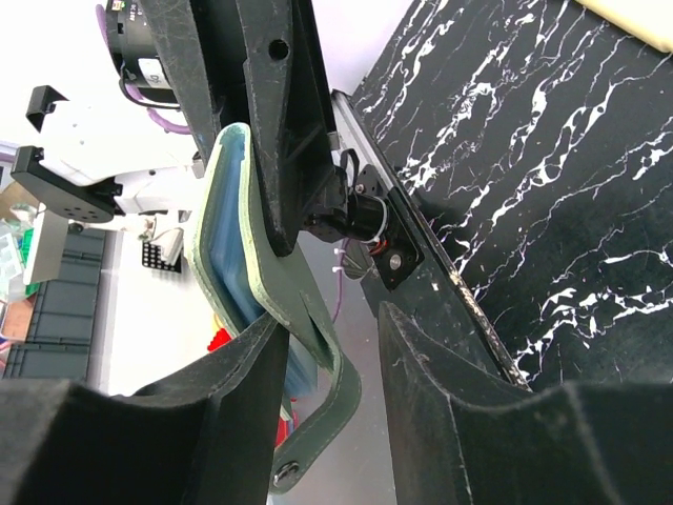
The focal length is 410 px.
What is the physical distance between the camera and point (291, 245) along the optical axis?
0.502 feet

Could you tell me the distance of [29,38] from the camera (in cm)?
59.6

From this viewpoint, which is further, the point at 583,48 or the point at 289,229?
the point at 583,48

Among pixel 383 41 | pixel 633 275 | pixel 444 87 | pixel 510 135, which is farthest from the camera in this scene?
pixel 383 41

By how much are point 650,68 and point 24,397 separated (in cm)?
43.4

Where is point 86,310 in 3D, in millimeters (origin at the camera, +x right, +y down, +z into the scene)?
(-1418, 307, 2315)

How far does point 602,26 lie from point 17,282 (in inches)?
108.12

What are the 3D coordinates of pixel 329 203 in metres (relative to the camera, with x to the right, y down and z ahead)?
(-0.008, -0.061, 0.475)

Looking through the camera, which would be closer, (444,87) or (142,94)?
(142,94)

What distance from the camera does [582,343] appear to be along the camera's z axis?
0.332 meters

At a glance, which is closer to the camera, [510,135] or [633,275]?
[633,275]

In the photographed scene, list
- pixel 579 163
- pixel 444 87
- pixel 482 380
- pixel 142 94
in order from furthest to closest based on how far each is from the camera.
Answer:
pixel 444 87, pixel 579 163, pixel 142 94, pixel 482 380

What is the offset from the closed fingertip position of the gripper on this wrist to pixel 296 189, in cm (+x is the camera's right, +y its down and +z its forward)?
(-1.6, -4.9, 2.9)

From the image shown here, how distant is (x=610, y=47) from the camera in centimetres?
35.5

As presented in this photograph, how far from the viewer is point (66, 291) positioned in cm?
232.8

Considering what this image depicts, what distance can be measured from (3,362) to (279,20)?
8.041 ft

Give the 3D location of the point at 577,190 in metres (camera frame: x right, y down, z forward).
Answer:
(0.211, -0.057, 0.357)

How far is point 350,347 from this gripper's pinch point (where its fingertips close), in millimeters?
452

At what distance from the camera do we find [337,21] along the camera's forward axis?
65.1cm

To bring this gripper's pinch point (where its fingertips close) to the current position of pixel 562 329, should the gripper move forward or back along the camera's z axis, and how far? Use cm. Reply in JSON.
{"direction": "forward", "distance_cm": 19.8}

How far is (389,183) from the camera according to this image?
0.569 metres

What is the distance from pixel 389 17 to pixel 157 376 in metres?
2.198

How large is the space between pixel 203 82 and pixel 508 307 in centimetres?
33.8

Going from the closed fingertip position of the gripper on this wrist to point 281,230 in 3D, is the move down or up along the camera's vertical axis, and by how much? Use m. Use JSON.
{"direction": "up", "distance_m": 0.029}

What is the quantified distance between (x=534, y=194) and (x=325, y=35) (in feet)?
1.490

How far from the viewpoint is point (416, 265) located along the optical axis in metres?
0.508

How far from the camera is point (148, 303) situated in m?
2.544
